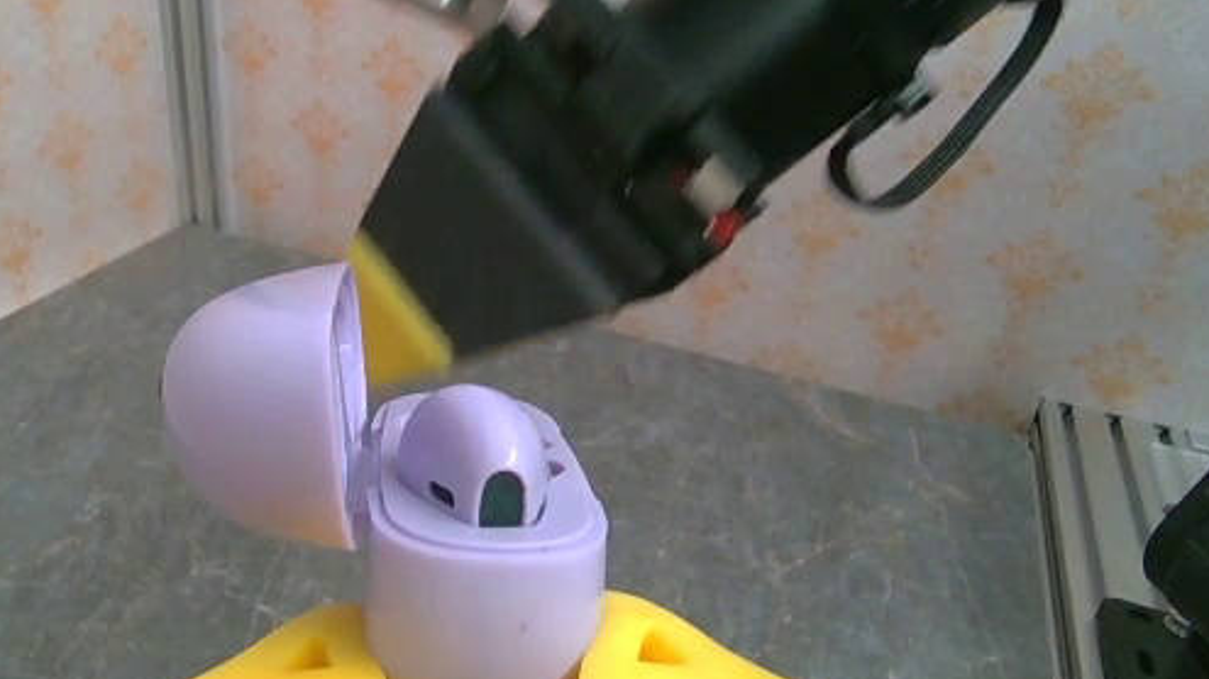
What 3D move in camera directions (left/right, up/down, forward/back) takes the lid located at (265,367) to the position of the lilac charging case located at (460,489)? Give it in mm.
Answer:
17 mm to the right, 10 mm down, 7 mm back
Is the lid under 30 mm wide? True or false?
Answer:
true
